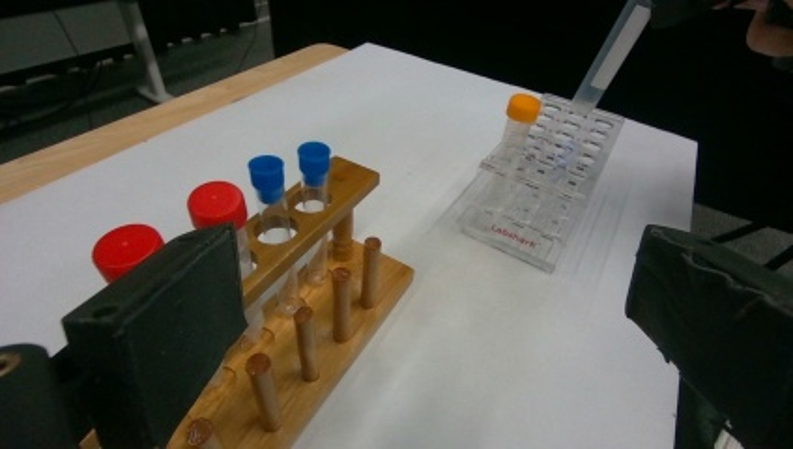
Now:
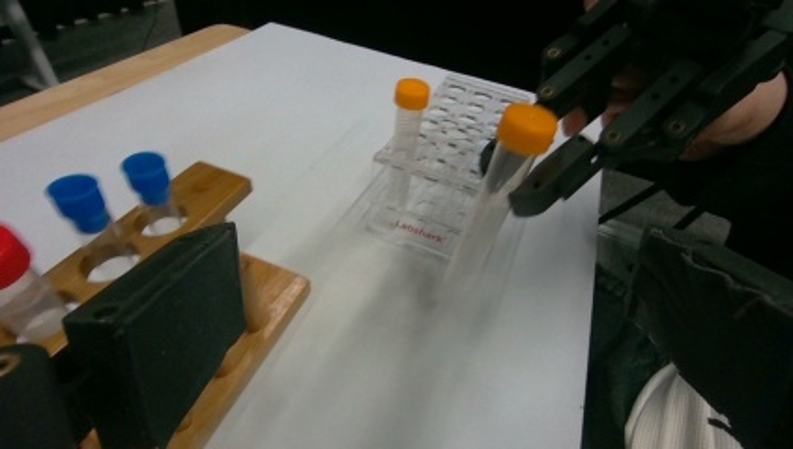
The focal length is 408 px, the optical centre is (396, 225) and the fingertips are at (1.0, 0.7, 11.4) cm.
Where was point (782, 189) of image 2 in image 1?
out of view
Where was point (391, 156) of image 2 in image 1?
[496, 163]
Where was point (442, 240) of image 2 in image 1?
[535, 245]
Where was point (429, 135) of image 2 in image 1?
[528, 148]
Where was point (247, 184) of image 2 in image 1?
[377, 178]
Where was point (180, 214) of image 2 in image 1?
[328, 197]
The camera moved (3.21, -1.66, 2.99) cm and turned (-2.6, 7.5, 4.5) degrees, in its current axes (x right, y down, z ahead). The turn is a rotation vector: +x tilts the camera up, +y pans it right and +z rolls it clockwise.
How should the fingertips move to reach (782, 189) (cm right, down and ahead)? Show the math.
Same point in image 1: out of view, so can't triangulate
Depth ≈ 24.4 cm
Right of the camera ≈ 23.4 cm
Down from the camera ≈ -2.1 cm
Offset = (right, down, depth) − fingertips = (23.4, -2.1, 24.4) − (1.0, 0.7, 11.4) = (22.4, -2.8, 13.0) cm
If I closed now, would that point be between the fingertips? no
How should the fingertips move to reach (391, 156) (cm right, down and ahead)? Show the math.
Same point in image 1: (496, 163)
Lens distortion: small
With the camera's turn undone = (496, 163) rotated by (2.6, -7.5, -4.5) degrees = (436, 140)
Disparity in x = 436 − 391 = 45 px
Pixels from centre = 436 − 396 = 40 px
Depth = (focal length × move right − pixels from centre × move ahead) ÷ disparity = (408 × 3.21 − 40 × 2.99) ÷ 45 = (1309.68 − 119.6) ÷ 45 = 1190.08 ÷ 45 = 26.4 cm
Right of the camera = (x − centre x) × depth ÷ focal length = (391 − 396) × 26.4 ÷ 408 = -0.3 cm
Down from the camera = (y − centre y) × depth ÷ focal length = (156 − 225) × 26.4 ÷ 408 = -4.5 cm
Offset = (right, down, depth) − fingertips = (-0.3, -4.5, 26.4) − (1.0, 0.7, 11.4) = (-1.3, -5.2, 15.0) cm
If I closed now, would that point be between the fingertips? no
